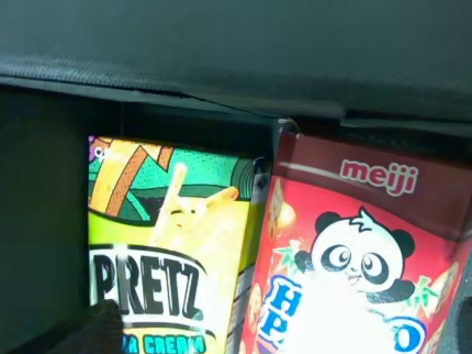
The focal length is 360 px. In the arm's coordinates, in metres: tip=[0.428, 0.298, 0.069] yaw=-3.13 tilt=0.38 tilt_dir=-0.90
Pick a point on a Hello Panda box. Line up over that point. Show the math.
Hello Panda box: pixel (373, 209)
Going straight down, the gripper lands at: (303, 287)
Error right in the image ≈ 0.022 m
Error up in the image ≈ 0.028 m
Image right, in the arm's axes = (cos(yaw), sin(yaw)) = (cos(-3.13), sin(-3.13)) = (-1.000, -0.012)
Image up, in the arm's axes = (-sin(yaw), cos(yaw)) = (0.012, -1.000)
Move = error right × image right + error up × image up = 0.022 × (-1.000, -0.012) + 0.028 × (0.012, -1.000) = (-0.022, -0.028) m
Target = tip + move = (0.428, 0.298) + (-0.022, -0.028) = (0.406, 0.270) m
Length of the move = √((-0.022)² + (-0.028)²) = 0.036 m
Lined up already (within 0.02 m)? 0.036 ≥ 0.02, so no
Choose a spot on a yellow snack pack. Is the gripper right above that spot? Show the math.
Yellow snack pack: pixel (171, 210)
Going straight down, the gripper lands at: (303, 287)
Error right in the image ≈ -0.057 m
Error up in the image ≈ 0.022 m
Image right, in the arm's axes = (cos(yaw), sin(yaw)) = (cos(-3.13), sin(-3.13)) = (-1.000, -0.012)
Image up, in the arm's axes = (-sin(yaw), cos(yaw)) = (0.012, -1.000)
Move = error right × image right + error up × image up = -0.057 × (-1.000, -0.012) + 0.022 × (0.012, -1.000) = (0.057, -0.021) m
Target = tip + move = (0.428, 0.298) + (0.057, -0.021) = (0.485, 0.277) m
Length of the move = √(0.057² + (-0.021)²) = 0.061 m
Lined up (within 0.02 m)? 0.061 ≥ 0.02, so no
